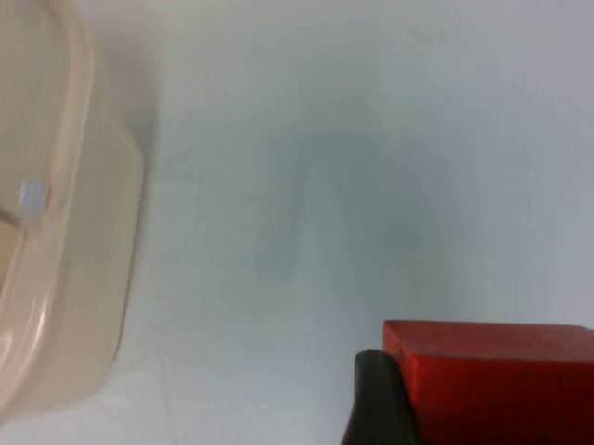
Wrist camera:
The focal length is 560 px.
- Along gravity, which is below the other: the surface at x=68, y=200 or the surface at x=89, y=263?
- The surface at x=89, y=263 is lower.
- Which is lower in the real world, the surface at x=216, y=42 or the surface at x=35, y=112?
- It's the surface at x=216, y=42.
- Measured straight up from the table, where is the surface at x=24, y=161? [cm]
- It's 16.1 centimeters up.
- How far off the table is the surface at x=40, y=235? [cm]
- It's 14.0 centimeters up.
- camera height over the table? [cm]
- It's 38.5 centimeters up.
